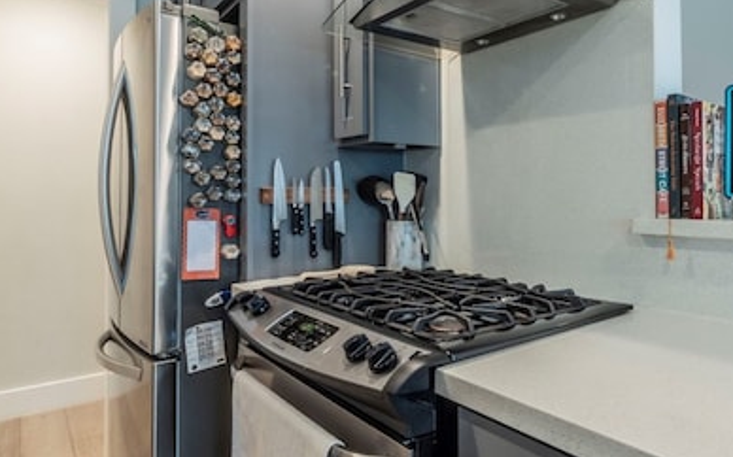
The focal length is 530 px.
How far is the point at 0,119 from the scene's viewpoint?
3216 mm

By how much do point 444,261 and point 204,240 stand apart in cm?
80

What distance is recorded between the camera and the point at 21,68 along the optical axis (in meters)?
3.23

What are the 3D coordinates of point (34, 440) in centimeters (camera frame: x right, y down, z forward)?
(-152, 99, 292)

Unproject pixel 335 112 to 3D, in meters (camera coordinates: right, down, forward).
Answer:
(-0.10, -0.41, 1.90)

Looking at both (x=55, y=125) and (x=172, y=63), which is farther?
(x=55, y=125)

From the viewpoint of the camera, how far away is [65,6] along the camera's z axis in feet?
10.8

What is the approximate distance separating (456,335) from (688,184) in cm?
67

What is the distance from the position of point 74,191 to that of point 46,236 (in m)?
0.29

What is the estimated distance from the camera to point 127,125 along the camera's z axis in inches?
72.0

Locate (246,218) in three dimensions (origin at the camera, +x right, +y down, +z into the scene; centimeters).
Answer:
(-37, -4, 179)

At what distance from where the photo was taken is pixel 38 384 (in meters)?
3.34

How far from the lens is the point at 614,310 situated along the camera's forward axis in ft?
3.85

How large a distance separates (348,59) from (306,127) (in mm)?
275

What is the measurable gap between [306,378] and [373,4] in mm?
941

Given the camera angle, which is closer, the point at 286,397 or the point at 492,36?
the point at 286,397

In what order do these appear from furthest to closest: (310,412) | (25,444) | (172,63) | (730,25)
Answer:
1. (25,444)
2. (730,25)
3. (172,63)
4. (310,412)

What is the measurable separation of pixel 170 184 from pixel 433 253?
0.89 m

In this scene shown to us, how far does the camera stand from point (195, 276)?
1.73 m

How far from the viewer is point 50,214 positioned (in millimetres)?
3361

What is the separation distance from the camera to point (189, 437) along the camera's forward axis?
5.74 feet

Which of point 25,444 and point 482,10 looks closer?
point 482,10

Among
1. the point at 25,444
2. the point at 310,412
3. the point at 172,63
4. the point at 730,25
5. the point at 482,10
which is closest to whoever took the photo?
the point at 310,412
